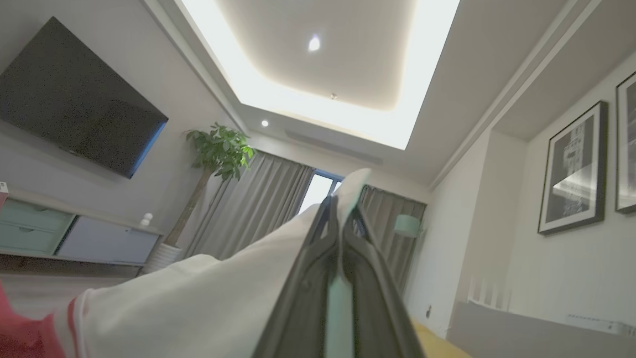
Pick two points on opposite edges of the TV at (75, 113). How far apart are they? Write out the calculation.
Actual size ≈ 69.9 cm
Endpoints: (51, 142), (113, 70)
Size in the image = sqrt((113 - 51)^2 + (142 - 70)^2) = 95 px
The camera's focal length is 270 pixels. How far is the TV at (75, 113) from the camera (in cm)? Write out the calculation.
Depth = focal length * actual size / size in the image = 270 * 69.9 / 95 = 198.7 cm
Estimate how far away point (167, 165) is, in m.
3.057
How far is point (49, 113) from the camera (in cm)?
179.3
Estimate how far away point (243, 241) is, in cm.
379.0
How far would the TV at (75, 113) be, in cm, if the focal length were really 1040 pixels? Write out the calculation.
Depth = focal length * actual size / size in the image = 1040 * 69.9 / 95 = 765.2 cm
